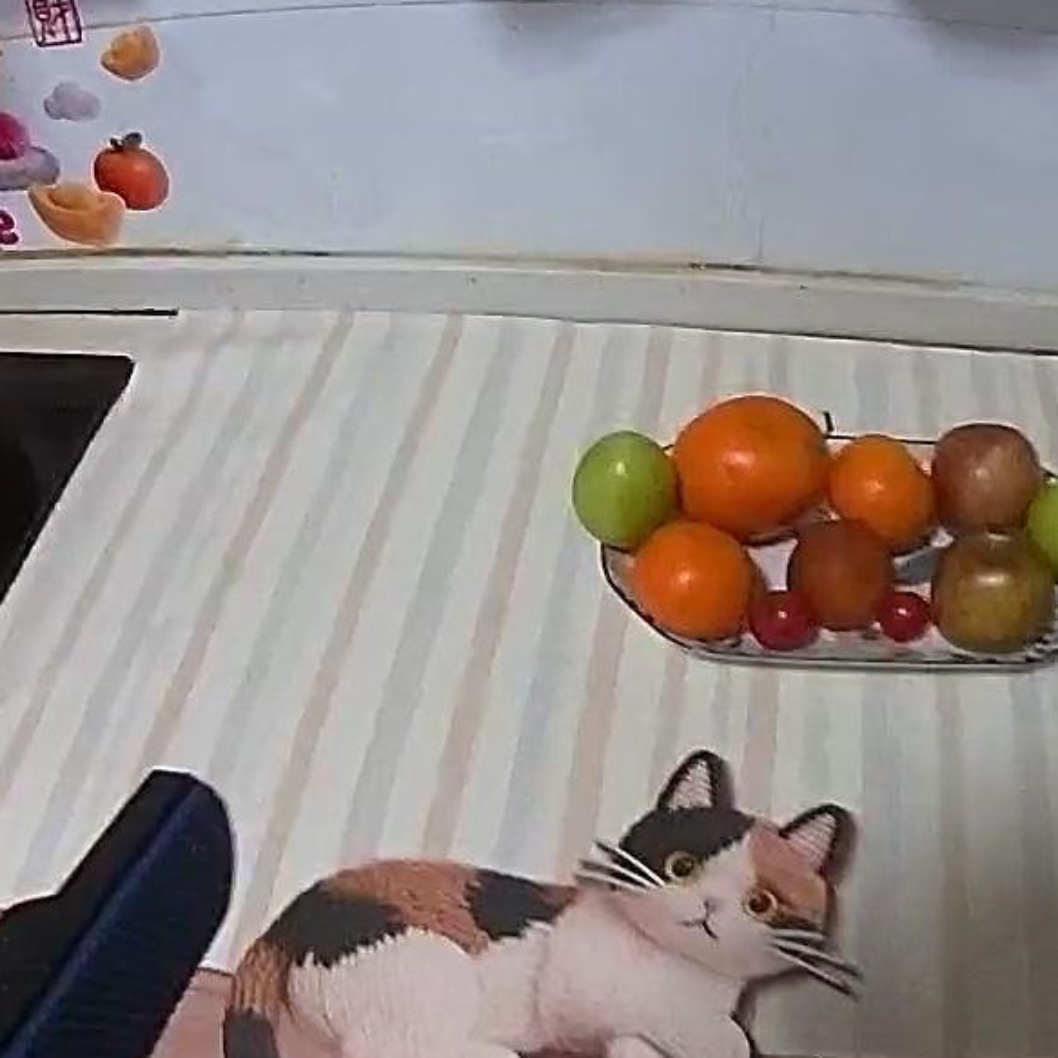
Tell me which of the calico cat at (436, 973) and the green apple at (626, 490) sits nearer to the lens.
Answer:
the calico cat
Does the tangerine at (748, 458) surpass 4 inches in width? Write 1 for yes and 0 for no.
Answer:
0
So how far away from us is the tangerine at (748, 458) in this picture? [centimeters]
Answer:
55.8 centimeters
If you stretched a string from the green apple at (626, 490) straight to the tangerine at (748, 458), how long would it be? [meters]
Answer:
0.064 meters
